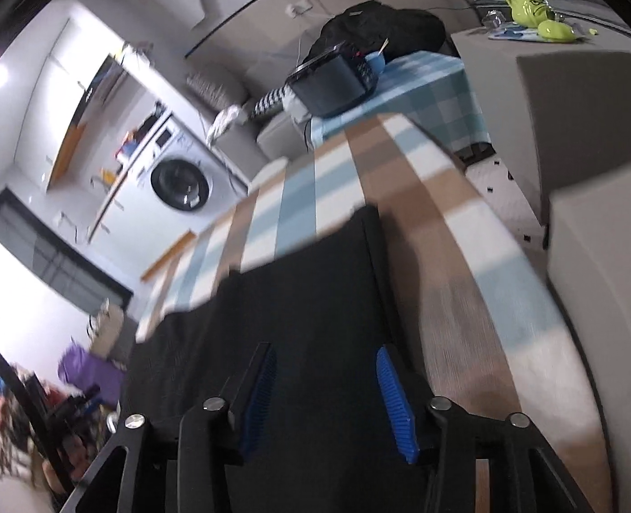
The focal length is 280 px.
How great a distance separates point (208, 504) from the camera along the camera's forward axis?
3.8 cm

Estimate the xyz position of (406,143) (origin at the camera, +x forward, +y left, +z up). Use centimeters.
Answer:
(32.9, -11.8, 15.1)

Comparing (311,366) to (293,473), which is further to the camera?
(311,366)

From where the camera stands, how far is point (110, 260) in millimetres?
2606

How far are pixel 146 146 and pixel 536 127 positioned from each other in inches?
88.18

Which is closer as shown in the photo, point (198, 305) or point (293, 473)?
point (293, 473)

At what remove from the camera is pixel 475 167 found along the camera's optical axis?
0.853m

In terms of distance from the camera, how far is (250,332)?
0.835 ft

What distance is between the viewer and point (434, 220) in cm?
22.6

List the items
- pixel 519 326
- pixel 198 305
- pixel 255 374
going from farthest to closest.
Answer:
pixel 198 305 > pixel 519 326 > pixel 255 374

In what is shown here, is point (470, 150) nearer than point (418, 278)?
No

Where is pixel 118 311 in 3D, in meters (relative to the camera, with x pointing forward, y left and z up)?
(1.413, 1.268, -0.317)

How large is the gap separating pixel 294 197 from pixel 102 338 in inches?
65.41

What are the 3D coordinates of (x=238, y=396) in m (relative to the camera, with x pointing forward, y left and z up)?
(0.081, 0.026, -0.046)

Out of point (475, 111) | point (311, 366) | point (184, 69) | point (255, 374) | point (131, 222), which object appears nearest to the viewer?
point (255, 374)

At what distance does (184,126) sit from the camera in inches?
63.70

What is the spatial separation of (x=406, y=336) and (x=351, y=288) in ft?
0.191

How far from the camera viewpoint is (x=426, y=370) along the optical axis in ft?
0.502

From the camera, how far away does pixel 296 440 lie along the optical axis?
0.159 metres

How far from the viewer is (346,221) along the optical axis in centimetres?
27.3

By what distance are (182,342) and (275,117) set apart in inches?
60.82

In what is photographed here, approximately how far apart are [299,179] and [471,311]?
0.356 meters

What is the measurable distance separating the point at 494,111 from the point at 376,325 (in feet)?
2.058
